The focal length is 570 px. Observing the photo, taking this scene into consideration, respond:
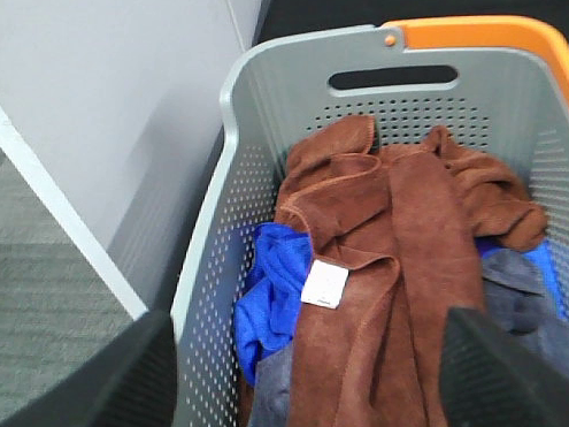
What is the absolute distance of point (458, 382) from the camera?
109mm

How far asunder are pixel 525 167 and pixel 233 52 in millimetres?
453

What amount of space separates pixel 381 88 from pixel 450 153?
0.288 feet

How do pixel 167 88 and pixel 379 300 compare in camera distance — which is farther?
pixel 167 88

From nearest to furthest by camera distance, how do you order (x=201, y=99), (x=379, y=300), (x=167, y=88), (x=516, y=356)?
1. (x=516, y=356)
2. (x=379, y=300)
3. (x=167, y=88)
4. (x=201, y=99)

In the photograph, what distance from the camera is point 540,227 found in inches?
18.04

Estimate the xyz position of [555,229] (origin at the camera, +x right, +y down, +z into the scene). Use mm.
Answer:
(215, 13, 445)

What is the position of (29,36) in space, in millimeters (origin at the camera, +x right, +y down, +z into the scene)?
(-189, -132, 431)

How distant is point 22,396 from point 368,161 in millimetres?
1213

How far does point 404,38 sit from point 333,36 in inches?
2.34

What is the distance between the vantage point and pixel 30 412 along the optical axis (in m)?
0.081

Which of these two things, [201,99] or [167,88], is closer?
[167,88]

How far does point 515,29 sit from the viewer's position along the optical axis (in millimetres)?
440

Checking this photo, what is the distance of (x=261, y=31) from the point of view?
872 millimetres

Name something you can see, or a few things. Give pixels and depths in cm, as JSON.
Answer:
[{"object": "blue cloth", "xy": [267, 297], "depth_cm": 45.3}, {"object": "towel", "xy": [396, 297], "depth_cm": 39.7}, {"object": "grey basket", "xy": [285, 90], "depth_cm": 51.9}, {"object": "grey cloth", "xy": [515, 297], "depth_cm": 42.3}, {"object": "small white tag", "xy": [323, 286], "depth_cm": 40.5}]

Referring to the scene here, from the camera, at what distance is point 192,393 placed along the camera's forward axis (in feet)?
1.188

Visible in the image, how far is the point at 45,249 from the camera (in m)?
1.685

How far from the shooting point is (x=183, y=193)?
670 millimetres
